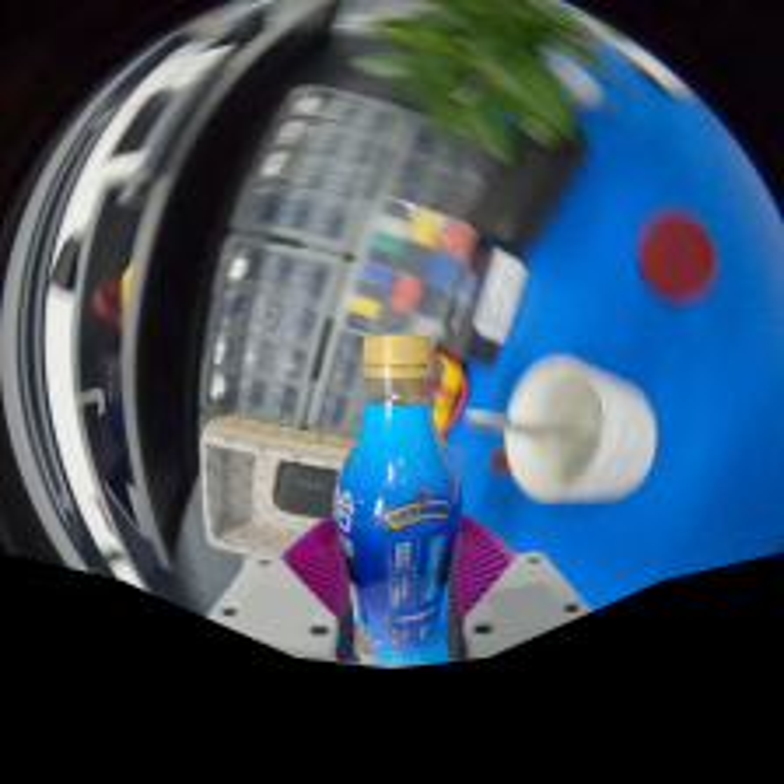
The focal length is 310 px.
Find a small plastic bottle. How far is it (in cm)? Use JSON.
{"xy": [397, 509], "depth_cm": 9.7}
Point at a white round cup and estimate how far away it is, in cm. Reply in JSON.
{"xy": [558, 390], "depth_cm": 17.9}
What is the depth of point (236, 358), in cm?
42.0
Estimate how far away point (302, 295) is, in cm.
41.1
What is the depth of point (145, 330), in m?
0.272
